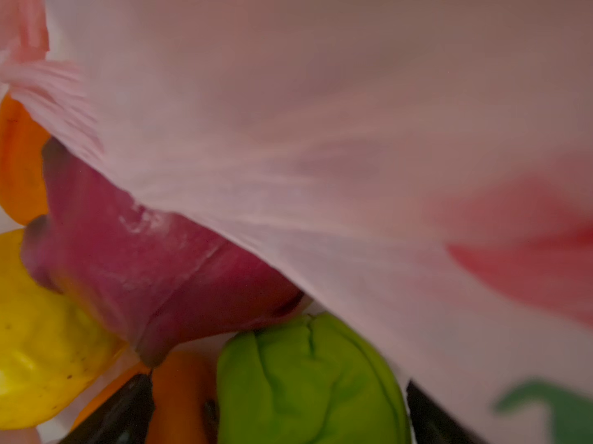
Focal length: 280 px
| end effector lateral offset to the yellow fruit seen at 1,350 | Left: 10 centimeters. |
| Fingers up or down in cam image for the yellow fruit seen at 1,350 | Up. |
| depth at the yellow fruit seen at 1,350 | 10 centimeters. |
